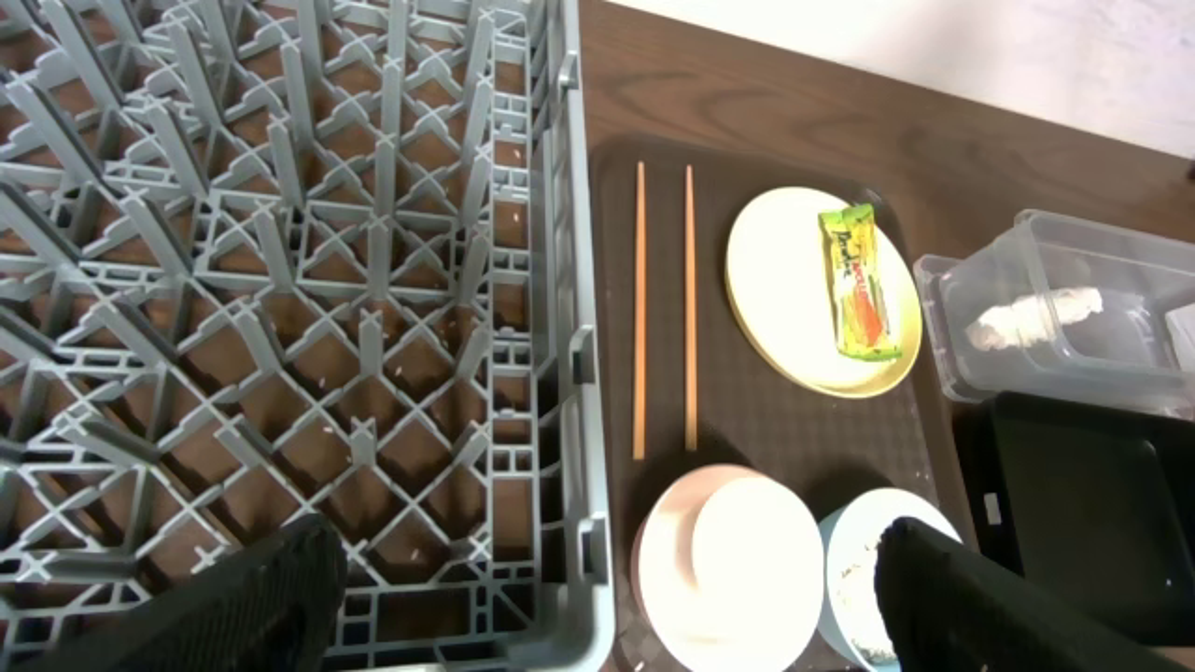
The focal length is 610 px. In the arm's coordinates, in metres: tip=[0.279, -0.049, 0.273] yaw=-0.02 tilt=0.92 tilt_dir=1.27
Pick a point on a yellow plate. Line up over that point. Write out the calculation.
Yellow plate: at (777, 290)
Going straight down, the gripper lands at: (432, 584)
Error right in the picture ≈ 0.246 m
Error up in the picture ≈ 0.224 m
Picture right, in the arm's axes = (cos(yaw), sin(yaw)) = (cos(-0.02), sin(-0.02)) = (1.000, -0.020)
Picture up, in the arm's axes = (-sin(yaw), cos(yaw)) = (0.020, 1.000)
Move = error right * picture right + error up * picture up = 0.246 * (1.000, -0.020) + 0.224 * (0.020, 1.000) = (0.250, 0.219) m
Target = tip + move = (0.279, -0.049) + (0.250, 0.219) = (0.529, 0.170) m
Length of the move = sqrt(0.250^2 + 0.219^2) = 0.332 m
Lined up to begin with (within 0.02 m)? 0.332 >= 0.02, so no
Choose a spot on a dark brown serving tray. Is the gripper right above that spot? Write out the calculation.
Dark brown serving tray: at (835, 447)
Going straight down, the gripper lands at: (432, 584)
Error right in the picture ≈ 0.286 m
Error up in the picture ≈ 0.101 m
Picture right, in the arm's axes = (cos(yaw), sin(yaw)) = (cos(-0.02), sin(-0.02)) = (1.000, -0.020)
Picture up, in the arm's axes = (-sin(yaw), cos(yaw)) = (0.020, 1.000)
Move = error right * picture right + error up * picture up = 0.286 * (1.000, -0.020) + 0.101 * (0.020, 1.000) = (0.288, 0.095) m
Target = tip + move = (0.279, -0.049) + (0.288, 0.095) = (0.567, 0.046) m
Length of the move = sqrt(0.288^2 + 0.095^2) = 0.303 m
Lined up (within 0.02 m)? 0.303 >= 0.02, so no
